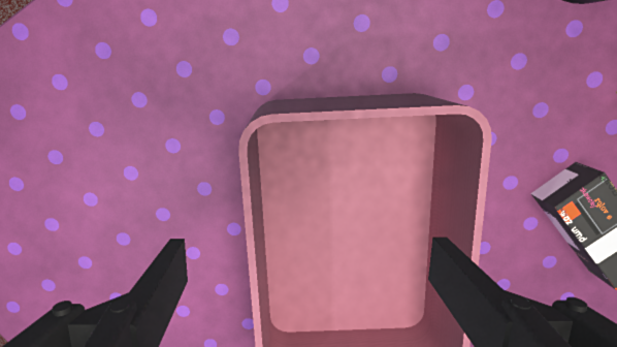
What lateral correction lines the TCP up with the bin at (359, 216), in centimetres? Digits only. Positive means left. -5.8
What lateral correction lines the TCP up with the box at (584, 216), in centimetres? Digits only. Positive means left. -23.0
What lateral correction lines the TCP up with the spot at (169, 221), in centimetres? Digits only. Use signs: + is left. 11.2
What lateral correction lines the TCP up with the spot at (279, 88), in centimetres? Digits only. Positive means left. 1.3
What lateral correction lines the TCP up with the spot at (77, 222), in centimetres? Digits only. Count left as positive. 19.5
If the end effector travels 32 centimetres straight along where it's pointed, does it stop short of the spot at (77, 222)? no
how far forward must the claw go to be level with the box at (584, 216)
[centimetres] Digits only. 14.0
